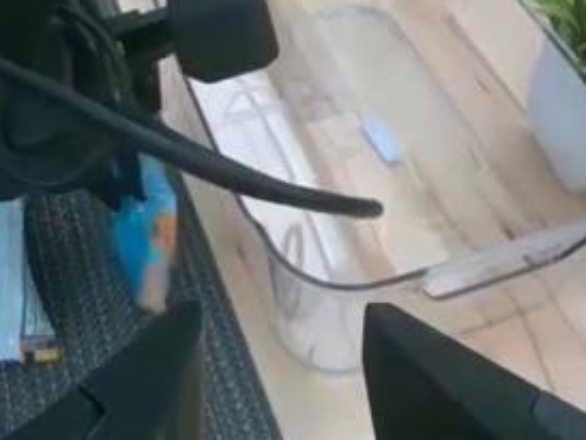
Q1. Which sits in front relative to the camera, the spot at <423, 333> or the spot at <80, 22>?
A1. the spot at <423, 333>

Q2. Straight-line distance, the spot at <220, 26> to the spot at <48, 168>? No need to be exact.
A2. 9 cm

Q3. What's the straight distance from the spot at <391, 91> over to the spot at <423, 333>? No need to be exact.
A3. 35 cm

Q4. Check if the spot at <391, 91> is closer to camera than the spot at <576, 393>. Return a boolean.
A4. false

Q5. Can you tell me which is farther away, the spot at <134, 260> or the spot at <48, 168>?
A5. the spot at <134, 260>

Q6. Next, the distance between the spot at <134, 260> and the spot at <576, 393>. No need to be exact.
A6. 21 cm

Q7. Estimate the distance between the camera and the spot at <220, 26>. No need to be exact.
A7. 27 cm

